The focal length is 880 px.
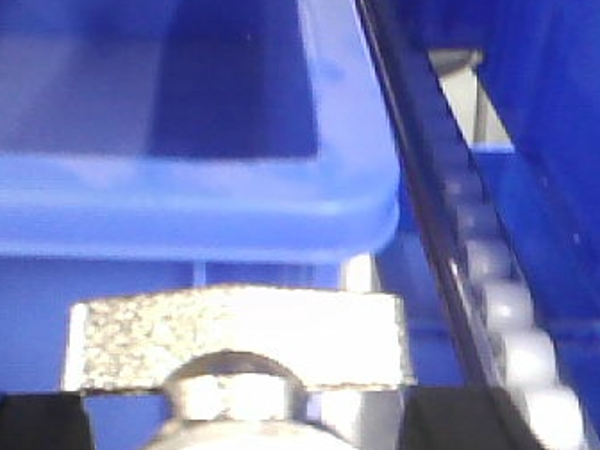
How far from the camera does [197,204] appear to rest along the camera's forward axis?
0.596 ft

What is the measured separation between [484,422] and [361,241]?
92 millimetres

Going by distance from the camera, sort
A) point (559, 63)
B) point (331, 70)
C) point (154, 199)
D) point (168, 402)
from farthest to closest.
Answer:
point (559, 63) → point (331, 70) → point (154, 199) → point (168, 402)

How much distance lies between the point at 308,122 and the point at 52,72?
40.3 cm

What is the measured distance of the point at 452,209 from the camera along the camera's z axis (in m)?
0.49

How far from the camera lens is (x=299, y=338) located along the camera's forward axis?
0.356ft

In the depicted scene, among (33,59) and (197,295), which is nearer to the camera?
(197,295)

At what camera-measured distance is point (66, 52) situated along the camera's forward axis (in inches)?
23.76

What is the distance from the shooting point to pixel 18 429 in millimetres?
100

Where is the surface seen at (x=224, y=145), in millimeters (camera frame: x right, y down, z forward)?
(-45, -47, 522)

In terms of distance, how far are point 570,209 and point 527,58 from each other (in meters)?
0.11

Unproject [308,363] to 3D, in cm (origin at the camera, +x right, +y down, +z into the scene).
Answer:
(0.1, 1.7, 10.7)

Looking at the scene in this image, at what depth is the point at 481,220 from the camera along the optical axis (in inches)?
18.71

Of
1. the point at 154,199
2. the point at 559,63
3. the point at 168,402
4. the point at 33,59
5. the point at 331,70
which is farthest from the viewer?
the point at 33,59

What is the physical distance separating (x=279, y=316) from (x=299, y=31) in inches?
6.15

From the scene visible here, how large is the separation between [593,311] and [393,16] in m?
0.33

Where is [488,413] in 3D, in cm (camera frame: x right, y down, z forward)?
(2.1, 2.2, 10.5)

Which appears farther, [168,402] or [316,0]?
[316,0]

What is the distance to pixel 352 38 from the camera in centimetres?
24.6

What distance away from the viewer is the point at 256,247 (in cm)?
19.0

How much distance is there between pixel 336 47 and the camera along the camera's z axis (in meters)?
0.24

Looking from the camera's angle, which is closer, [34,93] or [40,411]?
[40,411]

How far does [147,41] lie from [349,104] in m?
0.43
